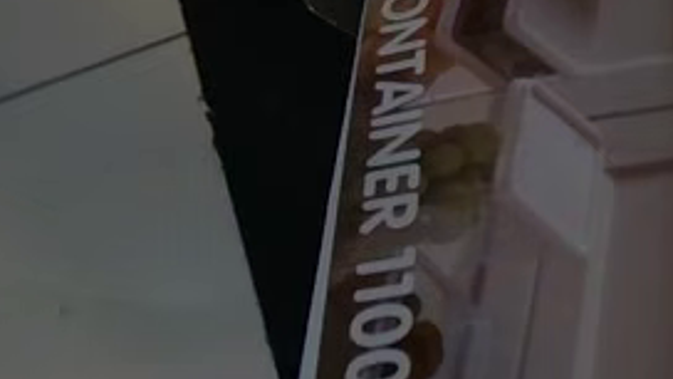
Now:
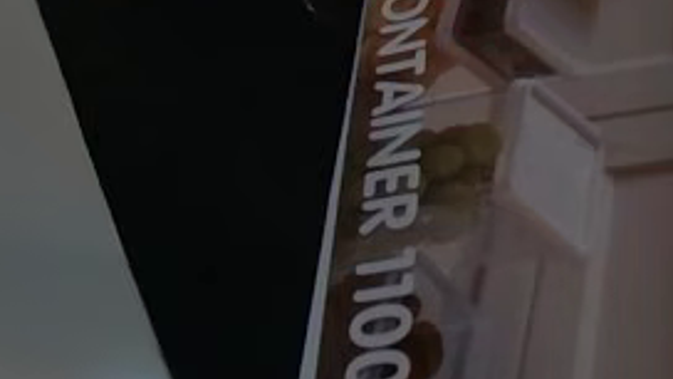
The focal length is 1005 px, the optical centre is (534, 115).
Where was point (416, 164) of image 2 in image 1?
moved
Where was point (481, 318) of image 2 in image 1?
moved
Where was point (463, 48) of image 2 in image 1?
moved
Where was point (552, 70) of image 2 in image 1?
moved
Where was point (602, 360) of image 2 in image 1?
moved
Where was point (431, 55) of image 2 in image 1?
moved
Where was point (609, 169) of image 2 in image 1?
moved
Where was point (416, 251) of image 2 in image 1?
moved
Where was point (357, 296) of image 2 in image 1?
on the gripper
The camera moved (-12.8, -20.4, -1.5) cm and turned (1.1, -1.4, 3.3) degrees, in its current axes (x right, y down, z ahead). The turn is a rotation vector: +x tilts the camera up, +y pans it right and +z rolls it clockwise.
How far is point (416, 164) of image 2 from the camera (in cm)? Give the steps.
Same point in image 1: it moved, so can't triangulate
Depth ~ 9.0 cm
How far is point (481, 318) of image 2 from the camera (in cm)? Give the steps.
Same point in image 1: it moved, so can't triangulate
Depth ~ 8.2 cm
